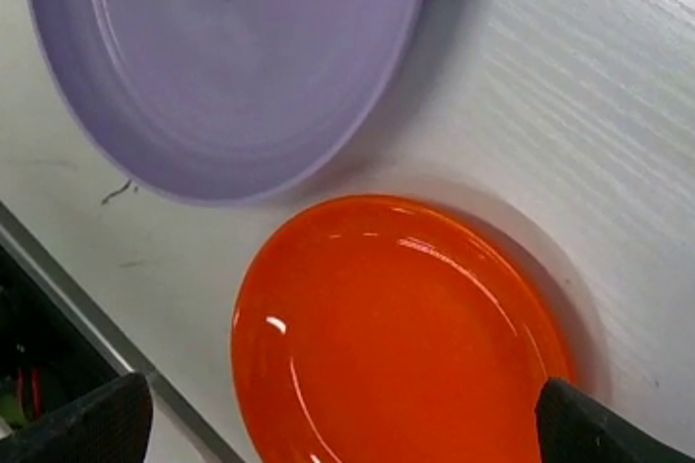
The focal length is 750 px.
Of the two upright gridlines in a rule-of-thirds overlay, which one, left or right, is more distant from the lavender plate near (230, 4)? right
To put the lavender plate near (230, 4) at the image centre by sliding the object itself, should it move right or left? right
